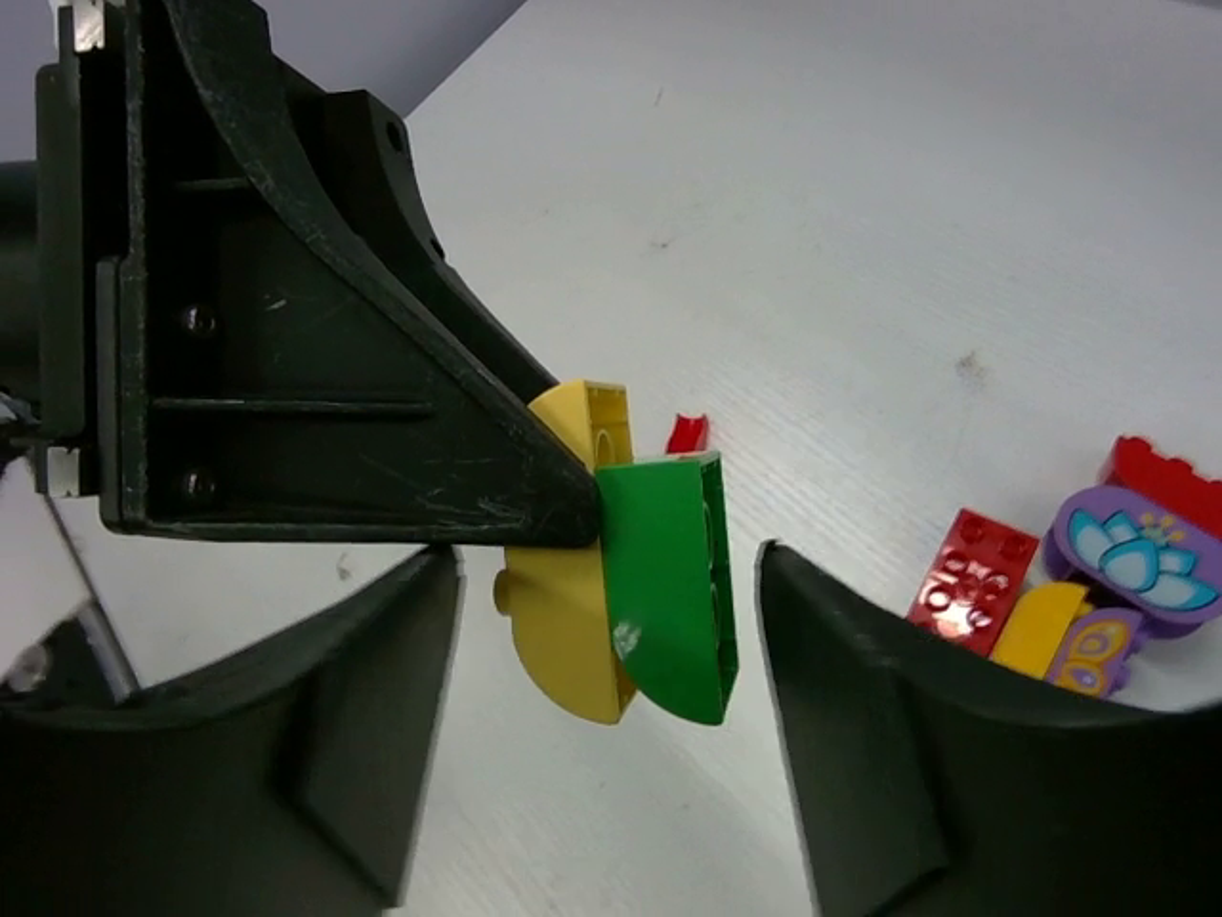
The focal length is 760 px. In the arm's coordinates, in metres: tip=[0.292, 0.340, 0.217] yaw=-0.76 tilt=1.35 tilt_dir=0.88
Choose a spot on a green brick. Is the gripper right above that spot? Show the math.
Green brick: pixel (663, 505)
Where the gripper would land: (604, 560)
Error right in the picture ~ 0.017 m
Error up in the picture ~ 0.002 m
Picture right, in the arm's axes = (cos(yaw), sin(yaw)) = (cos(-0.76), sin(-0.76)) = (0.725, -0.689)
Picture up, in the arm's axes = (-sin(yaw), cos(yaw)) = (0.689, 0.725)
Move = error right * picture right + error up * picture up = 0.017 * (0.725, -0.689) + 0.002 * (0.689, 0.725) = (0.014, -0.010) m
New position = tip + move = (0.292, 0.340) + (0.014, -0.010) = (0.306, 0.330) m
Length of the move = sqrt(0.014**2 + (-0.010)**2) = 0.017 m
Lined up (within 0.02 m)? 0.017 < 0.02, so yes
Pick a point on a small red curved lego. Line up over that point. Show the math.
Small red curved lego: pixel (684, 438)
Where the gripper would land: (604, 560)
Error right in the picture ~ -0.026 m, ignoring height (the point only appears right of the landing spot because of the viewpoint)
Error up in the picture ~ 0.138 m
Picture right, in the arm's axes = (cos(yaw), sin(yaw)) = (cos(-0.76), sin(-0.76)) = (0.725, -0.689)
Picture up, in the arm's axes = (-sin(yaw), cos(yaw)) = (0.689, 0.725)
Move = error right * picture right + error up * picture up = -0.026 * (0.725, -0.689) + 0.138 * (0.689, 0.725) = (0.076, 0.118) m
New position = tip + move = (0.292, 0.340) + (0.076, 0.118) = (0.368, 0.458) m
Length of the move = sqrt(0.076**2 + 0.118**2) = 0.140 m
Lined up to begin with (within 0.02 m)? 0.140 >= 0.02, so no
